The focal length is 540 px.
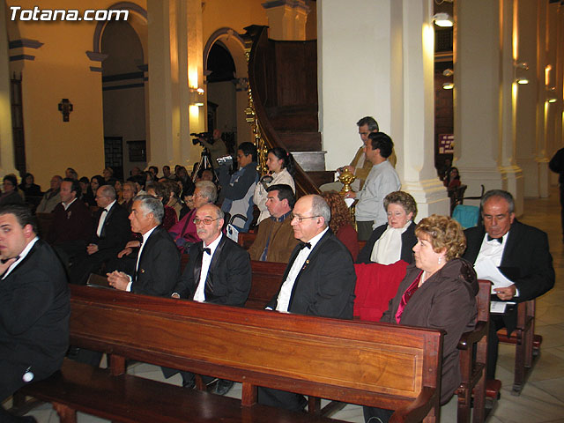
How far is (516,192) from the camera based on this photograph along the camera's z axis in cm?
1230

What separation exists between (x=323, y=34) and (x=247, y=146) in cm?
191

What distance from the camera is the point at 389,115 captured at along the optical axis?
6.55 m

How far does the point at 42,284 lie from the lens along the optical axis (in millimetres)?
2822

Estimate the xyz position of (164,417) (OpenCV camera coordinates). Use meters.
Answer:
(-0.57, 1.00, 2.61)

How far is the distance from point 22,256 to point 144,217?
123 cm

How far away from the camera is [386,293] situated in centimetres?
365

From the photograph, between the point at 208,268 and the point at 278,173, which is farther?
the point at 278,173

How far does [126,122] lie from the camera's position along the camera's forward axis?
21.6 meters

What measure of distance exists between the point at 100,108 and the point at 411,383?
15.1 metres

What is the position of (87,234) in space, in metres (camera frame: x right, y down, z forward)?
(-2.45, 0.29, 6.75)

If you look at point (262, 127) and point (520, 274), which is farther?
point (262, 127)

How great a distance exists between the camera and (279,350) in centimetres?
261

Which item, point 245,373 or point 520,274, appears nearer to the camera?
point 245,373

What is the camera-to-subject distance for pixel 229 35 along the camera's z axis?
66.1ft

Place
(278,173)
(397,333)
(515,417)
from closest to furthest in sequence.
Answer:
(397,333)
(515,417)
(278,173)

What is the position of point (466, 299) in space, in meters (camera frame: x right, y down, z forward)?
(0.96, 0.45, 2.77)

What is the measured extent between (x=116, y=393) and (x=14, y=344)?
0.61 meters

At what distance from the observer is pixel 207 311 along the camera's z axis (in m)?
2.80

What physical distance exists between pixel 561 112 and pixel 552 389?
23.3 meters

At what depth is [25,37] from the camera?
1403cm

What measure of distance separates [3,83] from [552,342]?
383 inches

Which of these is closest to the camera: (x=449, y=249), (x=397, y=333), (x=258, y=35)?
(x=397, y=333)
